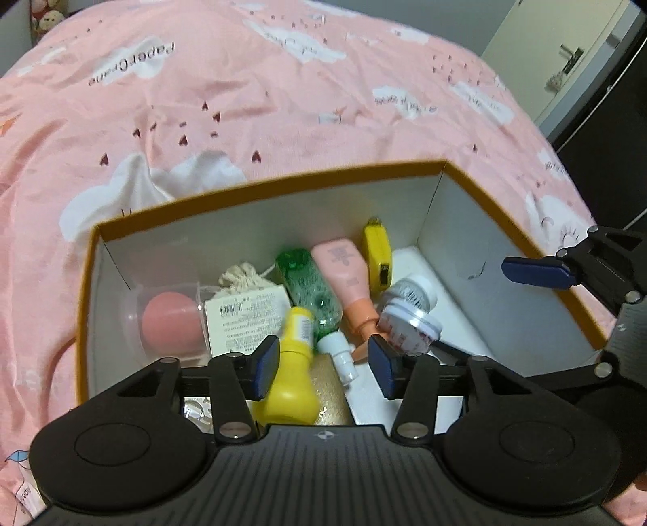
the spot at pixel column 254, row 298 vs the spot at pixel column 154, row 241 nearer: spot at pixel column 154, row 241
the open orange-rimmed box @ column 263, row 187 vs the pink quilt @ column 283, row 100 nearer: open orange-rimmed box
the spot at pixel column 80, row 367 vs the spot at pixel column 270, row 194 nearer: spot at pixel column 80, row 367
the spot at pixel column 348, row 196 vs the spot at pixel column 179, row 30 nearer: spot at pixel column 348, row 196
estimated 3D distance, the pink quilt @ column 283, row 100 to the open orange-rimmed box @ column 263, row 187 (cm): 27.3
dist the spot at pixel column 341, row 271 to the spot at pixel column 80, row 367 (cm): 20.2
